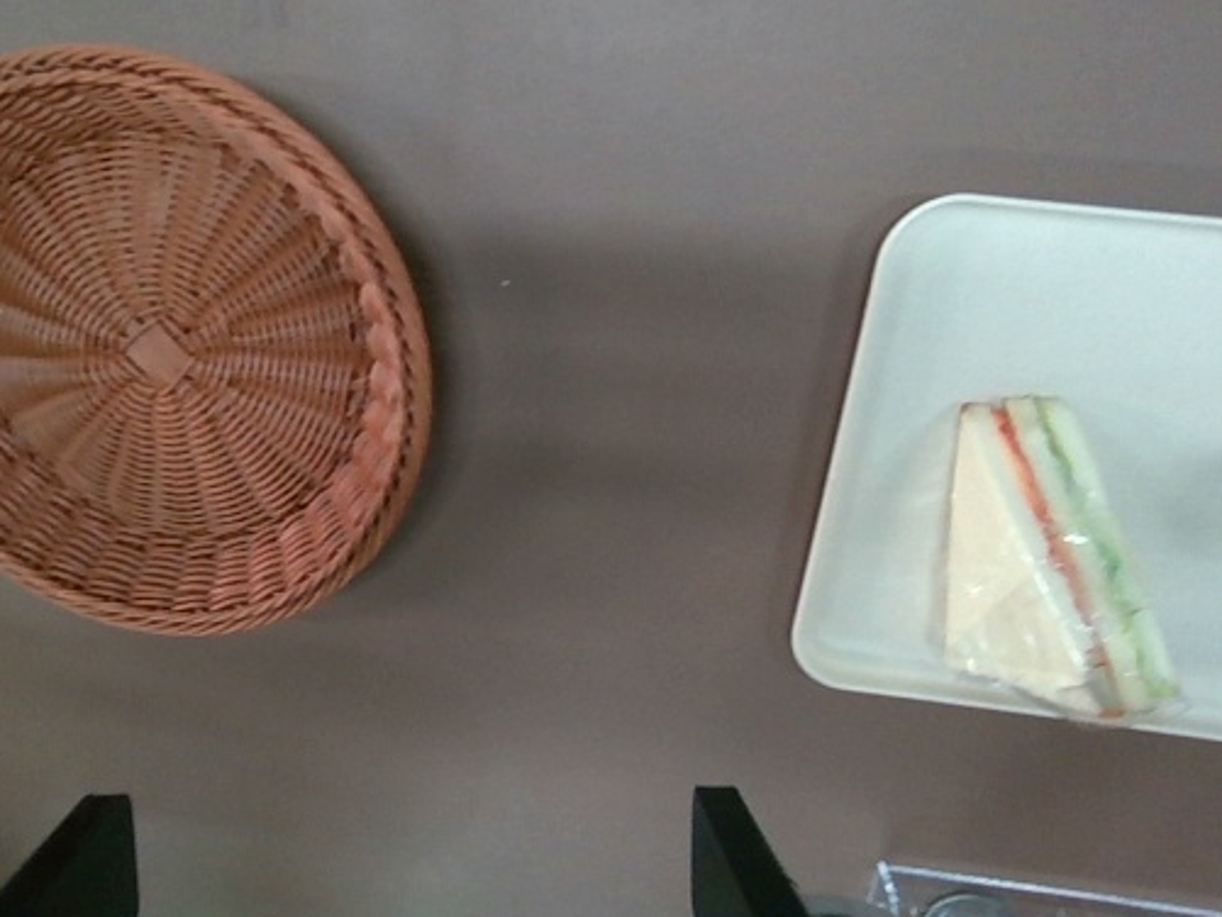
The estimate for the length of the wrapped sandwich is 15.0 centimeters.
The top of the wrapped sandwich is 10.5 centimeters above the table.
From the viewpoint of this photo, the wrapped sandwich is 41.7 centimeters away.
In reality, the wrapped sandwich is 8.8 centimeters wide.
